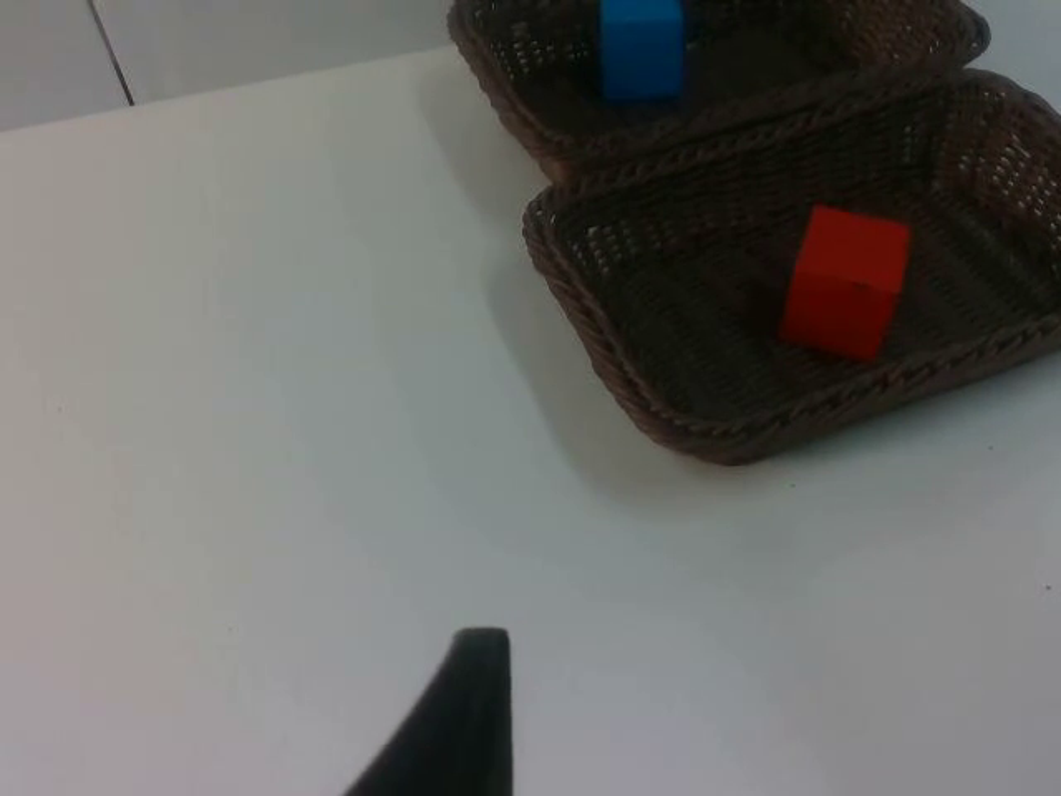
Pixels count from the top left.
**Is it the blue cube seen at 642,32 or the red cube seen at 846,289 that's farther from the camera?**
Farther: the blue cube

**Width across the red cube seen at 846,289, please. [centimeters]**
4.9 cm

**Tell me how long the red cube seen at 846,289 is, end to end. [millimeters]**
Approximately 69 mm.

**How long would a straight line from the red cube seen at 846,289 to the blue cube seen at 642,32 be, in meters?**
0.238 m

